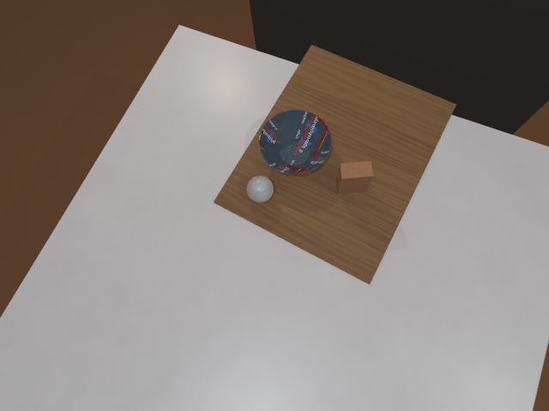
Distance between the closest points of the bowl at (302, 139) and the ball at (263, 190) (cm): 1.7
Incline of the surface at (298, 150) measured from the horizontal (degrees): 0
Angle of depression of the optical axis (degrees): 72
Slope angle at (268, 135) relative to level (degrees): 53
